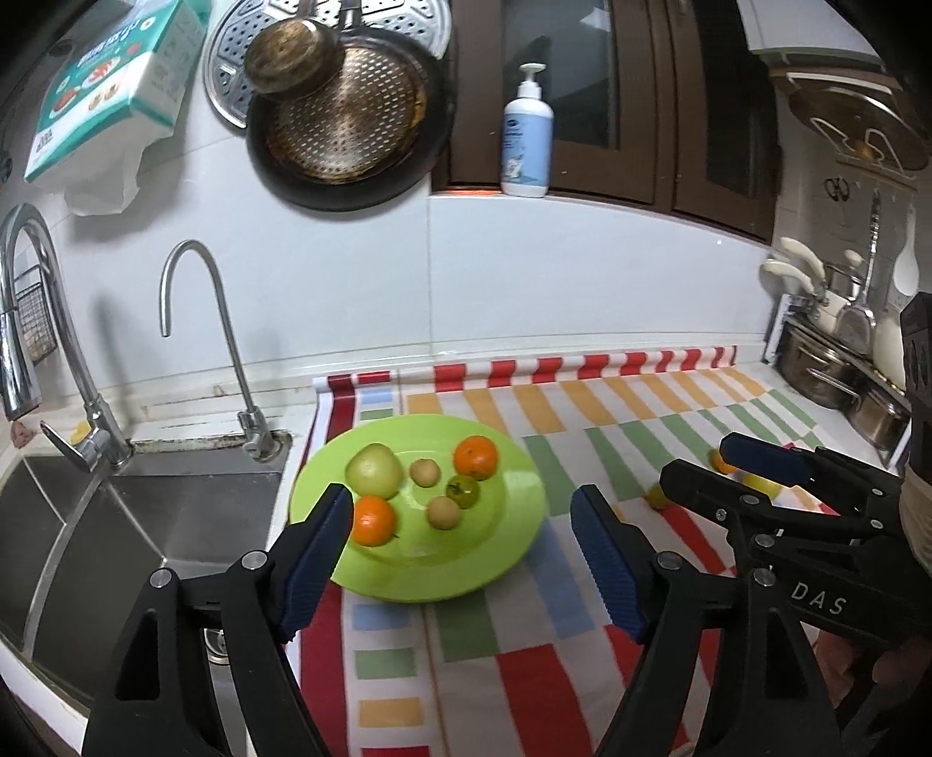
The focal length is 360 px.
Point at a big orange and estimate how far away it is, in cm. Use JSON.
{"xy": [473, 456], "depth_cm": 31.5}
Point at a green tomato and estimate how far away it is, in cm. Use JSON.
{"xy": [461, 487], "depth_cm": 29.1}
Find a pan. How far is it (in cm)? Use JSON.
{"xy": [350, 145], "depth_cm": 27.9}
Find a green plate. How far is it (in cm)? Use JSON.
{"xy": [429, 563], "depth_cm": 24.7}
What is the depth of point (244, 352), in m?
0.41
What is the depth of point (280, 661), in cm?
4.5
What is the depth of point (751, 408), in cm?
43.8
